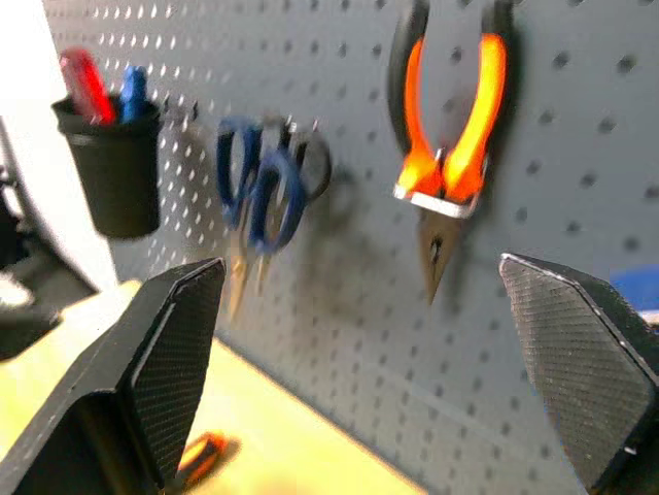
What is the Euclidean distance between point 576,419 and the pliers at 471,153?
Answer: 142mm.
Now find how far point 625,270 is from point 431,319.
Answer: 119mm.
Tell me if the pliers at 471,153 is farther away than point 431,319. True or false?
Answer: False.
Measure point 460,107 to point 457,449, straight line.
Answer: 252mm.
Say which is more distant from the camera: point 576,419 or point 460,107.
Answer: Point 460,107.
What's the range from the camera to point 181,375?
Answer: 74mm.
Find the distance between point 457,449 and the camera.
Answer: 310mm.
